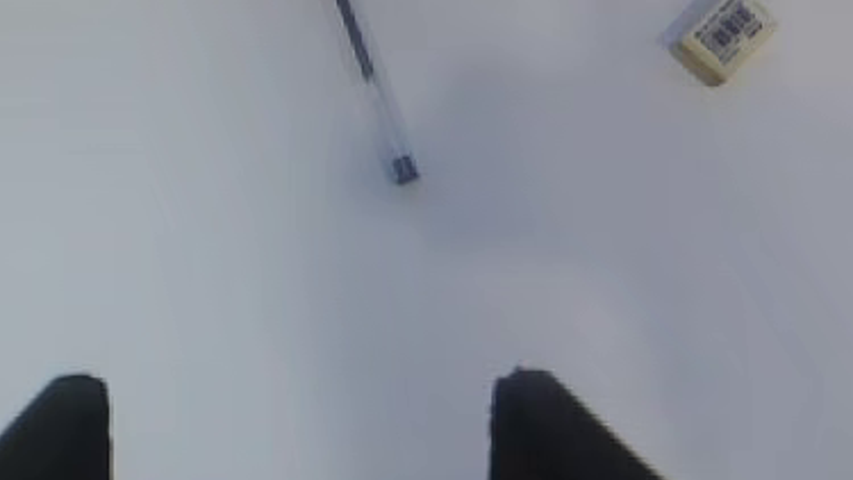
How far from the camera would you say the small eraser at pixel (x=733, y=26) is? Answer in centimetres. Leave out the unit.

41.1

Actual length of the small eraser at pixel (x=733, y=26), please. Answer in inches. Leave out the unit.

1.4

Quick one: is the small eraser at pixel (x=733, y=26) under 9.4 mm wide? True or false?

false

